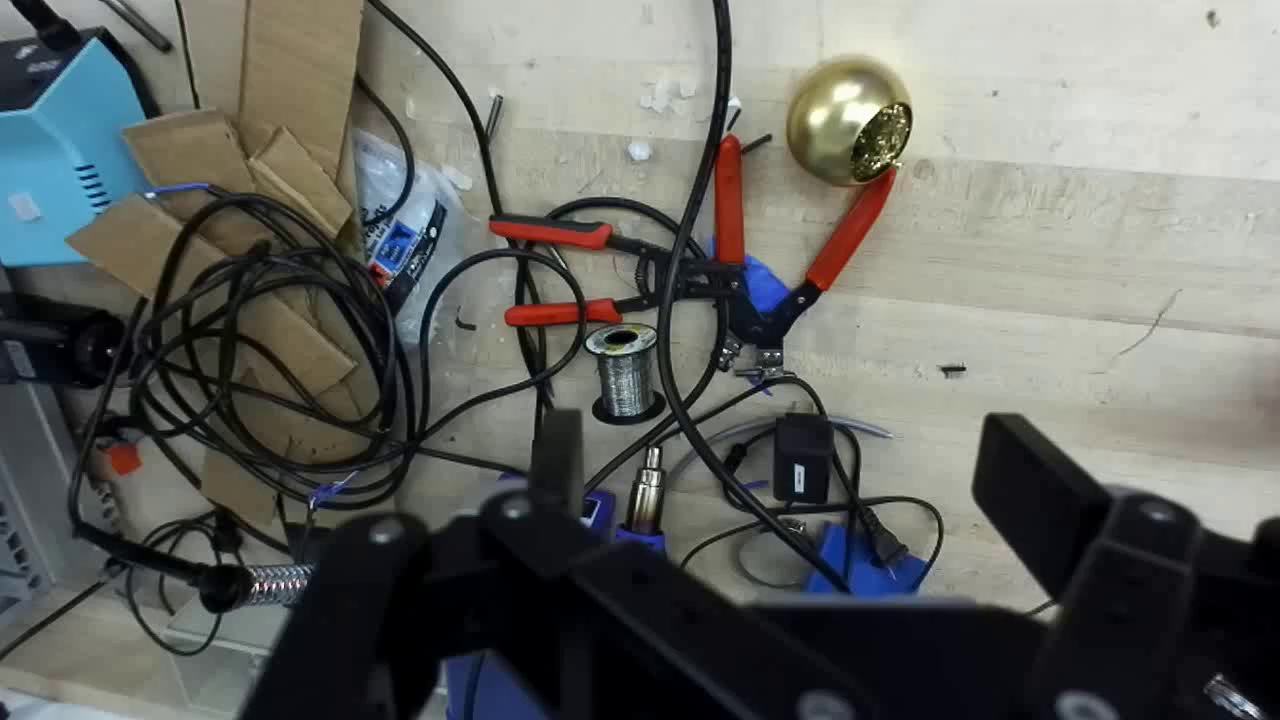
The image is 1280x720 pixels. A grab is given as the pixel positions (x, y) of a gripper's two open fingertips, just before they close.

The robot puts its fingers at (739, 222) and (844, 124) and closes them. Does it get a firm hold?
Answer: No

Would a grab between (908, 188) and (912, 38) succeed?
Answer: No

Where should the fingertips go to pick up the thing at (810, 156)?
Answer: [[769, 148], [929, 98]]

